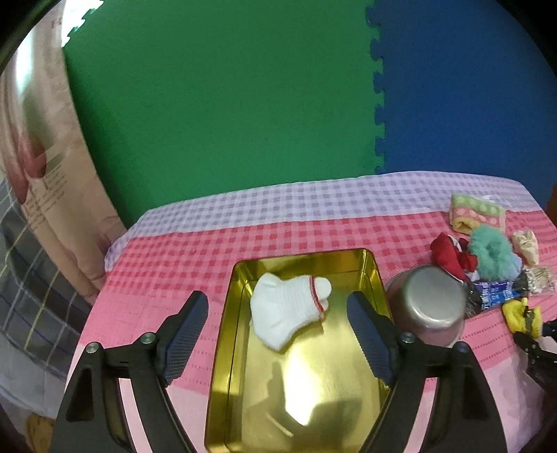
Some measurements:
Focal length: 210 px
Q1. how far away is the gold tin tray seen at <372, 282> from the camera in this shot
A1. That's 235 mm.

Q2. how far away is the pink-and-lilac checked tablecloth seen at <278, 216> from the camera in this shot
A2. That's 410 mm.

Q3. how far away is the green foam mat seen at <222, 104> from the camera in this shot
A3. That's 380 mm.

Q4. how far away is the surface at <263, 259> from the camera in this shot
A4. That's 274 mm.

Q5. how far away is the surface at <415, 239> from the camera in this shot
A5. That's 302 mm.

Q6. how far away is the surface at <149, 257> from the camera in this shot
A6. That's 397 mm.

